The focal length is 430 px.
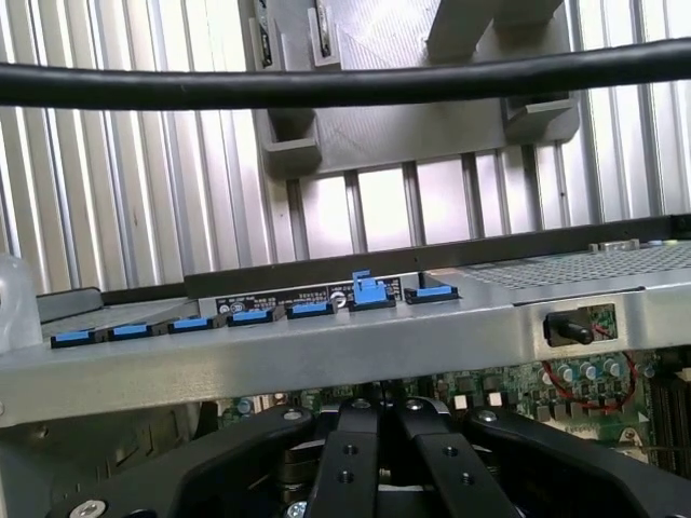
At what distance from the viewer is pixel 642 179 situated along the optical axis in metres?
0.280

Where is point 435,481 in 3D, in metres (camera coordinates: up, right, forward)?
(-0.040, 0.017, 0.077)

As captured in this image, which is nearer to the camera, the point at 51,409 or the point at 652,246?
the point at 51,409

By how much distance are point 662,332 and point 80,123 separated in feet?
1.111

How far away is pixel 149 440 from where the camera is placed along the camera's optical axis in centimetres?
20.9

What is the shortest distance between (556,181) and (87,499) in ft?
0.969

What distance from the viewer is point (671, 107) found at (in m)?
0.278

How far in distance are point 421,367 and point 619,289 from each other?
5.9 centimetres

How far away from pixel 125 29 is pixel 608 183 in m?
0.340

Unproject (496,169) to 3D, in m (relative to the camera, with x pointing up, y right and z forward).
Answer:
(0.063, 0.101, 0.282)

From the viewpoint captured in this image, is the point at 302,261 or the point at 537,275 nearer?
the point at 537,275

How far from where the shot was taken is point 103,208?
0.947 ft

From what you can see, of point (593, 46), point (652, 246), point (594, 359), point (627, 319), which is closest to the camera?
point (627, 319)

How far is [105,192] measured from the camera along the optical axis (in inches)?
11.37

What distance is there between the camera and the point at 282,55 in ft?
0.870

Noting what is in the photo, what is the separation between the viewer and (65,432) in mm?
151

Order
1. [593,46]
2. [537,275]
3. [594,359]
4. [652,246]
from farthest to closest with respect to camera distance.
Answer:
[593,46] → [594,359] → [652,246] → [537,275]

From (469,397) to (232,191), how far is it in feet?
0.657

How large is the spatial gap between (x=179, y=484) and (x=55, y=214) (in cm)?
28.0

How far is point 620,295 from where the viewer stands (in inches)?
4.52

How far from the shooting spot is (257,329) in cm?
12.8

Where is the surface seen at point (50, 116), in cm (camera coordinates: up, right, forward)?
(10.1, -20.2, 28.8)
